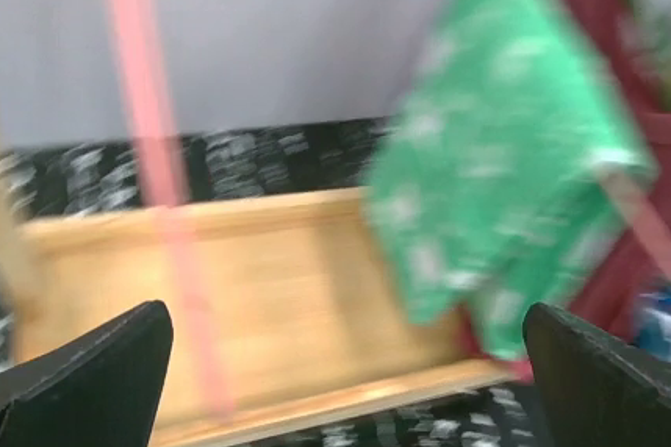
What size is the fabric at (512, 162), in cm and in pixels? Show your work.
Real size ~ 23.4 cm
Opposite edges: (434, 317), (578, 35)
Size in pixels = sqrt((578 - 434)**2 + (317 - 35)**2) = 317 px
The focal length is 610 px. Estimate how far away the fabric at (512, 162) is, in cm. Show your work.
Distance = focal length * real size / size in pixels = 610 * 23.4 / 317 = 45.0 cm
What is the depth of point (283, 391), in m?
0.59
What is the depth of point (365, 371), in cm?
62.4
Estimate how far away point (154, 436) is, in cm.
49.9
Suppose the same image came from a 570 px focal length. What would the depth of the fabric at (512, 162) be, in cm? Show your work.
Distance = focal length * real size / size in pixels = 570 * 23.4 / 317 = 42.1 cm
